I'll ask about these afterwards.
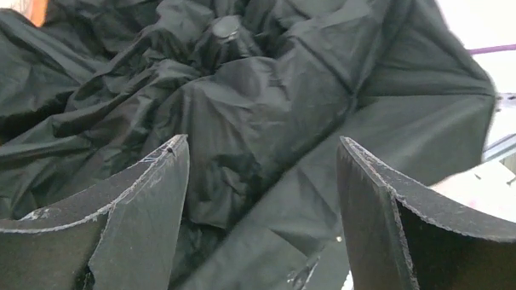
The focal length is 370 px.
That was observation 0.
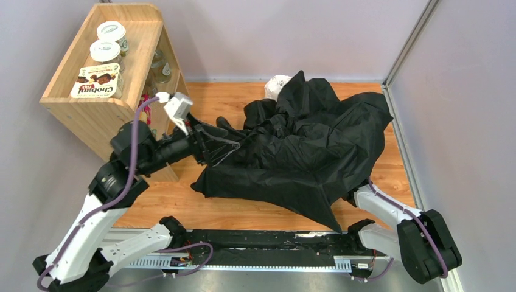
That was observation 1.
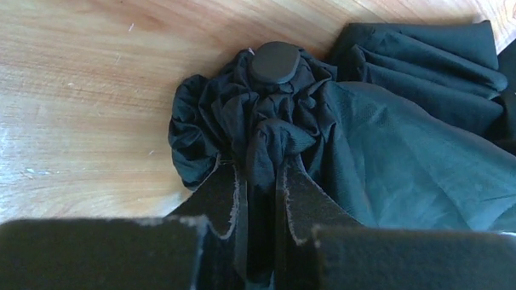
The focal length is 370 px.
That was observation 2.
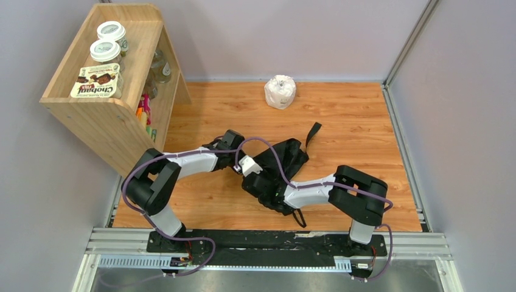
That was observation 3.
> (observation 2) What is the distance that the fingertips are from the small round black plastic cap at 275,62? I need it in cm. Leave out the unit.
3.9
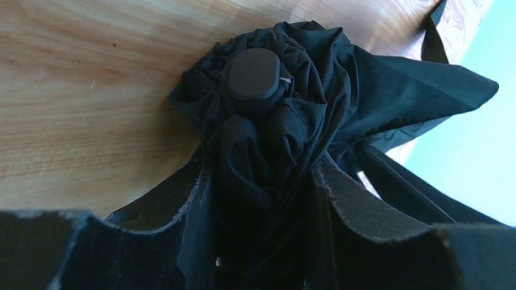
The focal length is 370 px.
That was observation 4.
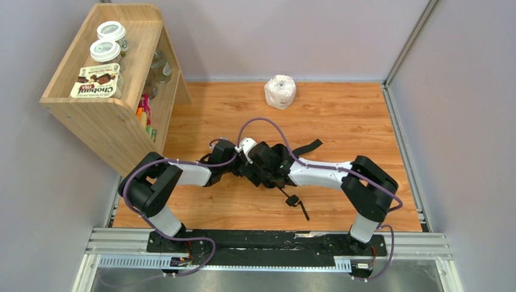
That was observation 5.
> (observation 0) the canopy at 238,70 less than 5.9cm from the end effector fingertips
no
